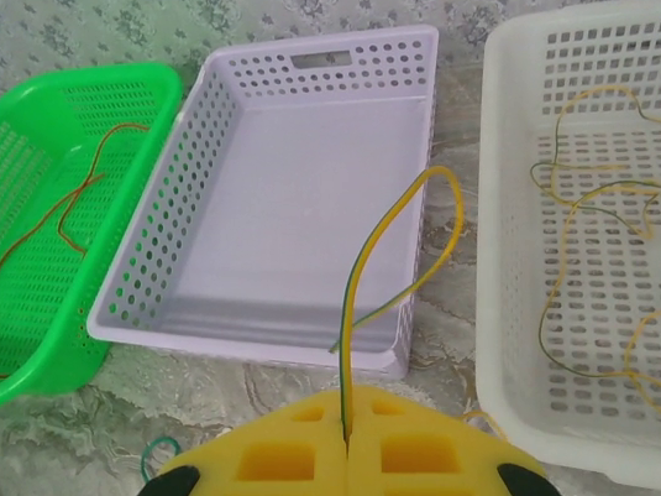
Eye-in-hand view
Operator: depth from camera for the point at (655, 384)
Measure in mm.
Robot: Roughly 328 mm
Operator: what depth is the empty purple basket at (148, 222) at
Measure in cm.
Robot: Roughly 44.9 cm
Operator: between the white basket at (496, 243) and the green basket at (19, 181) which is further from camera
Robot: The green basket
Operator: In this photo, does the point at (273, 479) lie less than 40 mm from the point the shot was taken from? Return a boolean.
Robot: False
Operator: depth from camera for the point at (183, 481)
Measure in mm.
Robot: Roughly 62 mm
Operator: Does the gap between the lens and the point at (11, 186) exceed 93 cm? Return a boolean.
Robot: False
